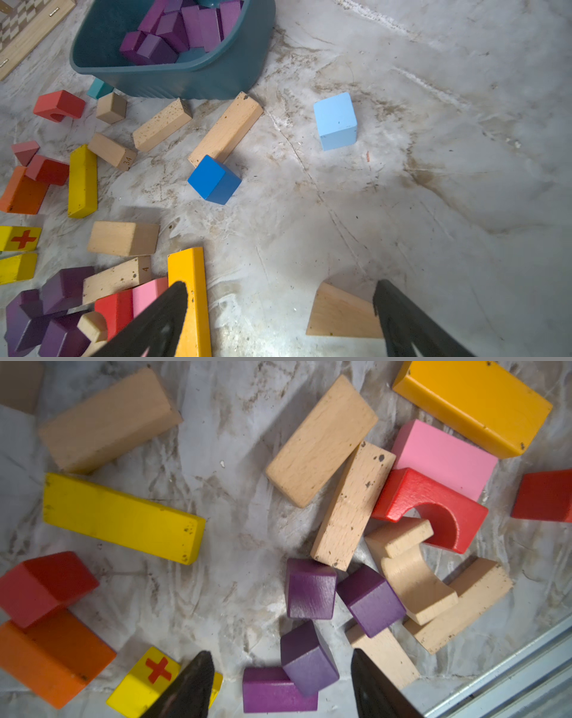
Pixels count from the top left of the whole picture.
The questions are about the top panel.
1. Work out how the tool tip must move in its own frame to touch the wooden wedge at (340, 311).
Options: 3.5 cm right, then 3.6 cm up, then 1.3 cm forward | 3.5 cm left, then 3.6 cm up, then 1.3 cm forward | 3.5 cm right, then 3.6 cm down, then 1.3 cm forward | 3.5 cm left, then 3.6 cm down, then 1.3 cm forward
3.5 cm right, then 3.6 cm down, then 1.3 cm forward
